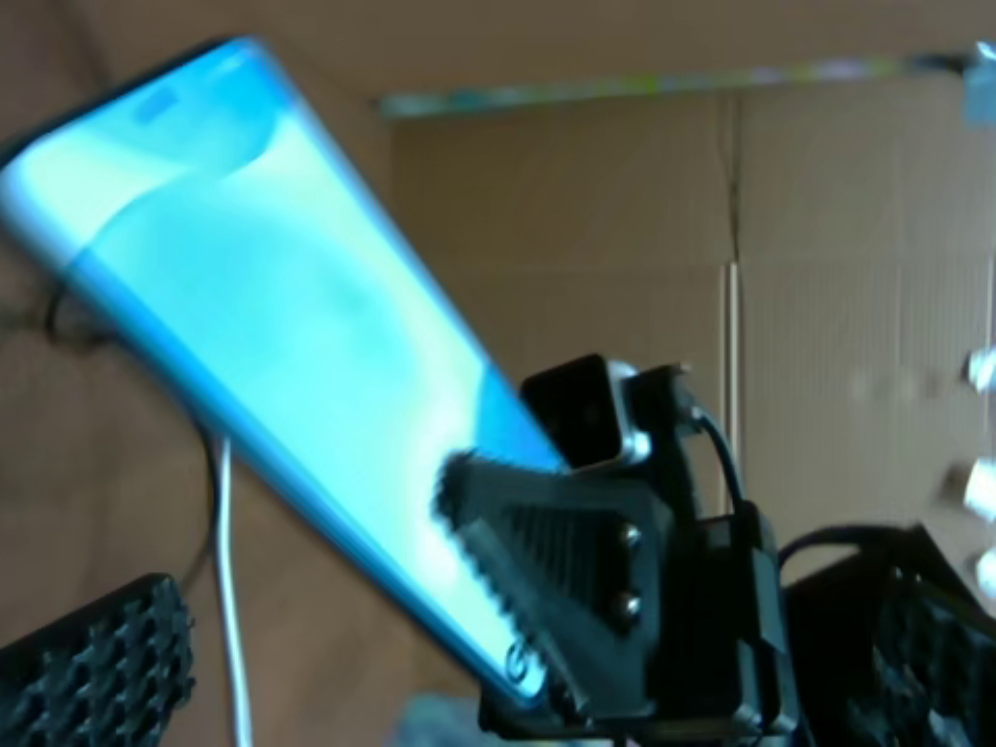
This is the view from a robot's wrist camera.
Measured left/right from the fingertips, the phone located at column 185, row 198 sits 5.9 cm left.
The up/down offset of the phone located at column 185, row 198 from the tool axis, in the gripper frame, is 4.8 cm up.
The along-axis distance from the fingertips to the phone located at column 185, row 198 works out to 5.1 cm.
